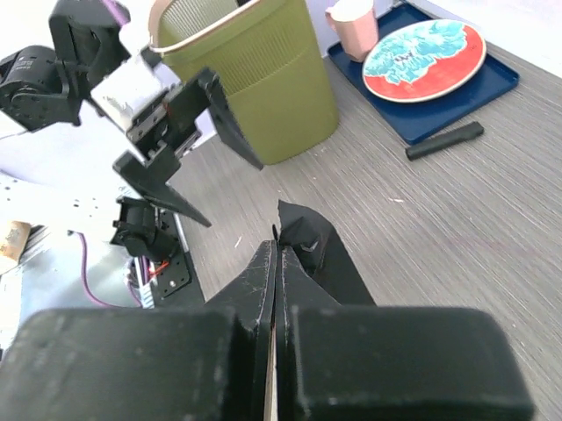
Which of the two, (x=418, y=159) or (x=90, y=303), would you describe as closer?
(x=418, y=159)

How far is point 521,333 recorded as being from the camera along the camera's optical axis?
412 mm

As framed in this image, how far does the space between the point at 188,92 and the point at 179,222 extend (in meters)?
0.44

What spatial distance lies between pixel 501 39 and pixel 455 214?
0.38 m

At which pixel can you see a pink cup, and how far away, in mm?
(353, 24), 668 mm

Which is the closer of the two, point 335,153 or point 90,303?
point 335,153

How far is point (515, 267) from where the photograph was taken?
1.471 feet

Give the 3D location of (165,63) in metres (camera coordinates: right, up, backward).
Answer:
(-0.168, 0.211, -0.491)

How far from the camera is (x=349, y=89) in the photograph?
28.73 inches

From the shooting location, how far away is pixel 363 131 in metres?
0.66

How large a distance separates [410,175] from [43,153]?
0.79m

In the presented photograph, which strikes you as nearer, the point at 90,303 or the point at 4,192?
the point at 4,192

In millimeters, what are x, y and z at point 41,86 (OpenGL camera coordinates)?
(-242, 125, -342)

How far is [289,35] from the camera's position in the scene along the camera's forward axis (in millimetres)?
493

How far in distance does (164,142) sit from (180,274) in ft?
1.16

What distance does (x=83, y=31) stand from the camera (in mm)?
309

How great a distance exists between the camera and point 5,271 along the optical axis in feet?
2.95

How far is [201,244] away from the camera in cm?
68.6
